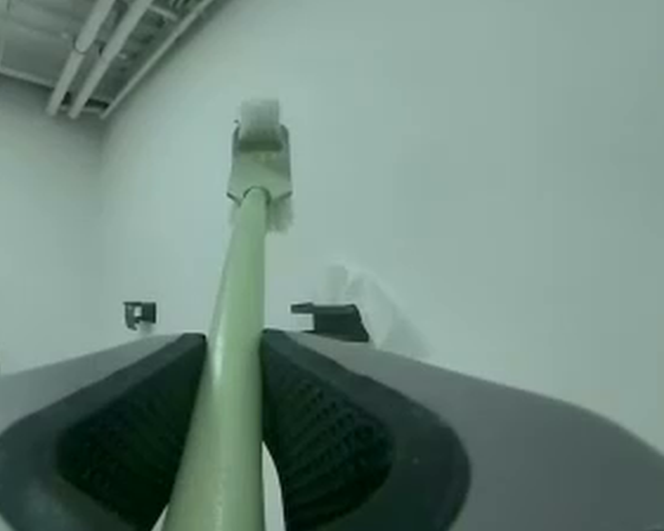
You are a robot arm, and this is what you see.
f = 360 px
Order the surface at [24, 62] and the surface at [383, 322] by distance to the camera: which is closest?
surface at [383, 322]

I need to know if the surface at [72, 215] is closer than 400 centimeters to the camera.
yep

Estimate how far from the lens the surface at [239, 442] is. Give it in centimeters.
9.9

